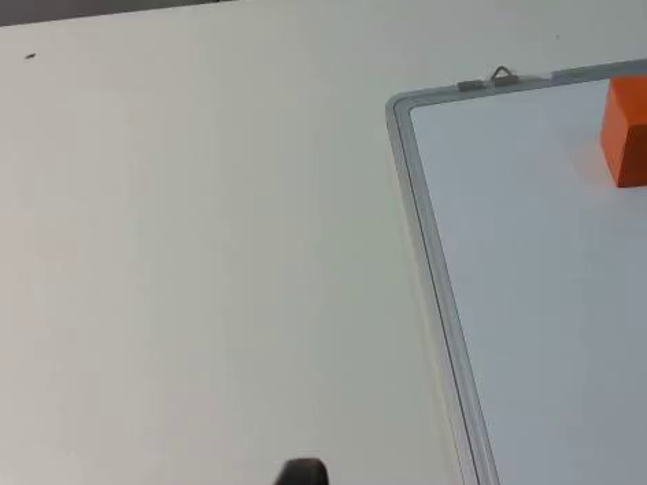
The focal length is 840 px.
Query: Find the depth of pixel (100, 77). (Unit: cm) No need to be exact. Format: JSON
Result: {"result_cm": 69}
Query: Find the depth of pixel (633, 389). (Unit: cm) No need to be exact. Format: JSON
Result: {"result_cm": 43}
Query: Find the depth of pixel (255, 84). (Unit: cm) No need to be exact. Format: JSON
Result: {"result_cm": 66}
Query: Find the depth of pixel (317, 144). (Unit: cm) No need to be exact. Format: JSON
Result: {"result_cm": 60}
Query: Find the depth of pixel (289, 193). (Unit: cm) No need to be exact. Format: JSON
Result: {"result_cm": 57}
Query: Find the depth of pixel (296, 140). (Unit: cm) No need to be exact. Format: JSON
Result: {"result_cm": 61}
